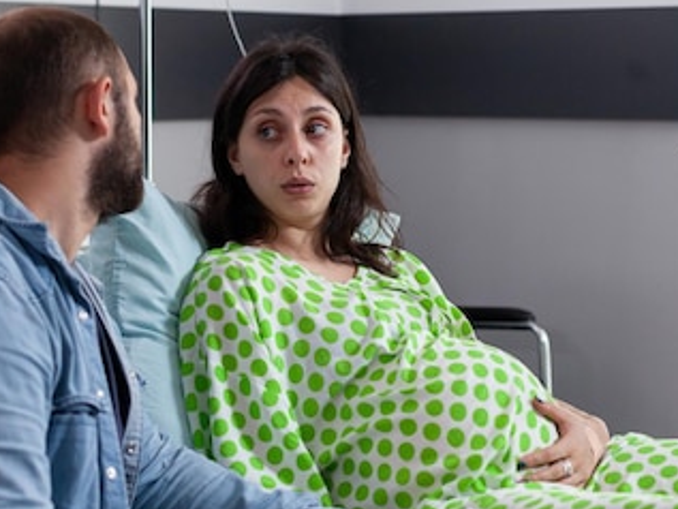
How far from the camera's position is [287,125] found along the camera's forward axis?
98.7 inches

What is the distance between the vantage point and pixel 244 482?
6.93 ft

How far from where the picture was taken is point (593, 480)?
2.31m

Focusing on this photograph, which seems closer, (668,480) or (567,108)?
(668,480)

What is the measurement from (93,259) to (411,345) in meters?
0.49

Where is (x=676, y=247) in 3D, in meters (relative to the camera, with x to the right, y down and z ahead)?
(0.76, -0.02, 3.70)

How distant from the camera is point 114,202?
1829 millimetres

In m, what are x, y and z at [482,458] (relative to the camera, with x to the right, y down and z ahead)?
(0.19, 0.27, 2.22)

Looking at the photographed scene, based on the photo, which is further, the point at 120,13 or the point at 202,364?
the point at 120,13

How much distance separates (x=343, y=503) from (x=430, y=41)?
2028 mm

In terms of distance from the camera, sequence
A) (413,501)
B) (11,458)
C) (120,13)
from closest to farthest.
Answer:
(11,458) < (413,501) < (120,13)

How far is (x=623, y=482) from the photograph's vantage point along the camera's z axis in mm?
2264

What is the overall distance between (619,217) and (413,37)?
2.38 ft

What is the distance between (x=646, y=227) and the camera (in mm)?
3740

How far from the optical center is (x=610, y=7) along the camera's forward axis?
147 inches

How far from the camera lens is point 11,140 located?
175 cm

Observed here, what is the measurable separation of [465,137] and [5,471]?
260 centimetres

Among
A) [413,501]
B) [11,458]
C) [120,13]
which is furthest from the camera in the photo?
[120,13]

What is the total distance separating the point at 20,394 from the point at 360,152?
3.62 feet

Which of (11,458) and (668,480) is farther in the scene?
(668,480)

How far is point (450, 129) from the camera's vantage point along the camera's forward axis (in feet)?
13.5

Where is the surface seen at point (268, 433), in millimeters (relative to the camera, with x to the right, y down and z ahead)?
(-95, 241, 2250)

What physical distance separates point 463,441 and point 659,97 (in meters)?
1.66
